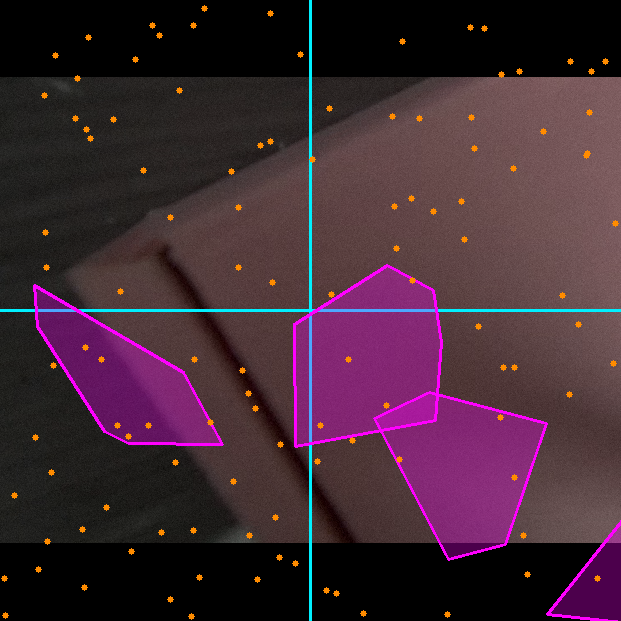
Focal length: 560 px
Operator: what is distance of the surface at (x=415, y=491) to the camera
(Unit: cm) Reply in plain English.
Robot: 7.2 cm, roughly.
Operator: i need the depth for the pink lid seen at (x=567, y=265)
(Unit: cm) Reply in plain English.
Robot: Its depth is about 7.1 cm.
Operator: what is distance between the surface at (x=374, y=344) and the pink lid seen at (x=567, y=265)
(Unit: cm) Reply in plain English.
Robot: Roughly 2.8 cm.
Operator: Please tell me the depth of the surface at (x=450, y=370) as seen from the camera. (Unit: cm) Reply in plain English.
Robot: I'd say 7.0 cm.
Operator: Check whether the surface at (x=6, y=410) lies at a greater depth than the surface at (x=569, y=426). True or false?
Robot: True
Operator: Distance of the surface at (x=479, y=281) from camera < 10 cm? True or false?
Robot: True
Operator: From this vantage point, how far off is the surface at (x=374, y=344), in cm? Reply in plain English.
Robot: Depth: 6.8 cm.
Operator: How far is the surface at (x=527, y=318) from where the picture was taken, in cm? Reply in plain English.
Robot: That's 7.1 cm.
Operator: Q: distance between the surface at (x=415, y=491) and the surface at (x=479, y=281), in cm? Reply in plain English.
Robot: Roughly 2.5 cm in a straight line.
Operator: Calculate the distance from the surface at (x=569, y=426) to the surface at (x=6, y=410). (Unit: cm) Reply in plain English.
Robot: It comes to 8.2 cm.
